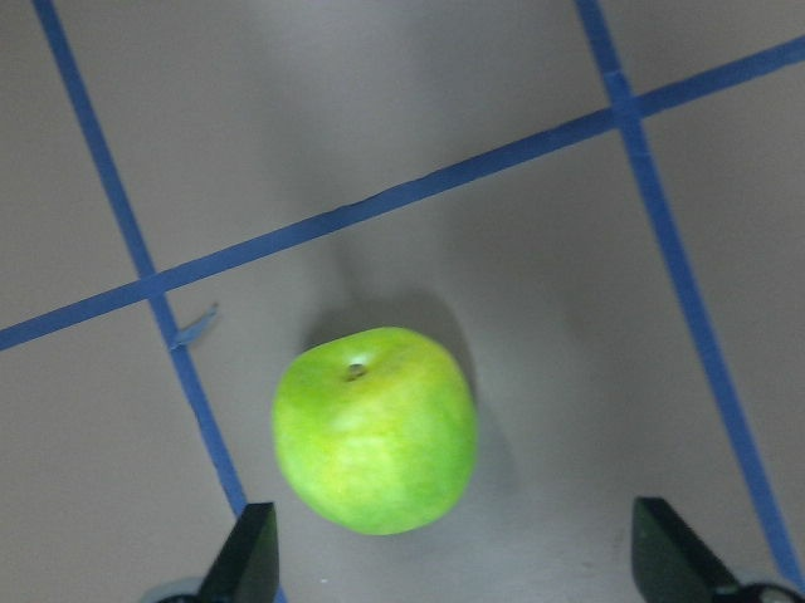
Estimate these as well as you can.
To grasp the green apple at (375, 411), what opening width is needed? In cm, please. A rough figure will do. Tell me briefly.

The width of the green apple at (375, 411) is 8 centimetres.

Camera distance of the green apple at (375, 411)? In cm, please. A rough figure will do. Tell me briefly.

The range from the camera to the green apple at (375, 411) is 22 centimetres.

